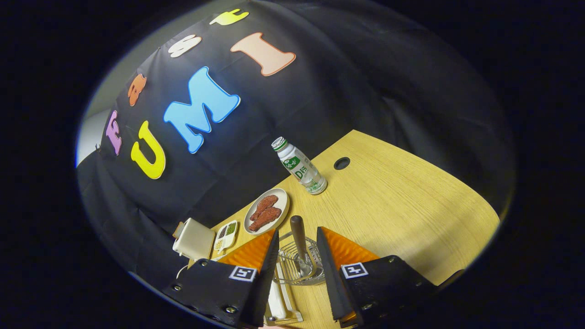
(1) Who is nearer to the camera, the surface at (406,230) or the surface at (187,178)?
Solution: surface at (406,230)
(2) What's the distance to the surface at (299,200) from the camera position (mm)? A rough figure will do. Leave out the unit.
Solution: 430
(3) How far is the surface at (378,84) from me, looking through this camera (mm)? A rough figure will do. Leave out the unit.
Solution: 484
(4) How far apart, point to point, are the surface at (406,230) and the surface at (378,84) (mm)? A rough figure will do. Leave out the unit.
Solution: 656
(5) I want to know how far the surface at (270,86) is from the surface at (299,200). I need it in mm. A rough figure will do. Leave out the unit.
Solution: 486
